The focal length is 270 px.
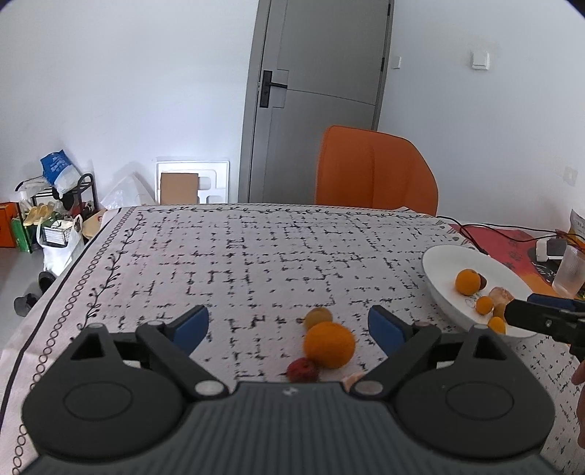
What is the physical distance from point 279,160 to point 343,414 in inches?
67.16

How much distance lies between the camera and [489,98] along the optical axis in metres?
0.769

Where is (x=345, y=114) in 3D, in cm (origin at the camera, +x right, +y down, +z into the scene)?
(35.6, -83.6, 159.5)

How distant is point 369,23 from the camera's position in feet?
4.224

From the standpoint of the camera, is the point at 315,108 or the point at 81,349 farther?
the point at 315,108

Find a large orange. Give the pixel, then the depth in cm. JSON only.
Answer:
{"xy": [329, 344], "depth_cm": 20.4}

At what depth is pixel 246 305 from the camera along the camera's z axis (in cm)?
26.4

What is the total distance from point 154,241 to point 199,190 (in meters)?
1.368

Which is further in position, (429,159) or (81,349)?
(429,159)

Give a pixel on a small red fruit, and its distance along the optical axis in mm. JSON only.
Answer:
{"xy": [302, 369], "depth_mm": 195}

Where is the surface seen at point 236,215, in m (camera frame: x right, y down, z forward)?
(-0.091, -0.048, 0.456)

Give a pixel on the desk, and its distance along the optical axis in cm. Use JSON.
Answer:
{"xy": [255, 255], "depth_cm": 35.3}

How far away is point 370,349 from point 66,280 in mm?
357

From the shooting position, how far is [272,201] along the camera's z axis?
70.12 inches

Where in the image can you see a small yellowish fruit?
(318, 317)

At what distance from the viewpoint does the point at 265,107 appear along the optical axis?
1.476m

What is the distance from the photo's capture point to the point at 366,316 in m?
0.279

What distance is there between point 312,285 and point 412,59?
1.590 meters

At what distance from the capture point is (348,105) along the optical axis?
61.69 inches

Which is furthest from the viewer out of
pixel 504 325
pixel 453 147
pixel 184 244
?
pixel 453 147

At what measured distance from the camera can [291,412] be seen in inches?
2.01
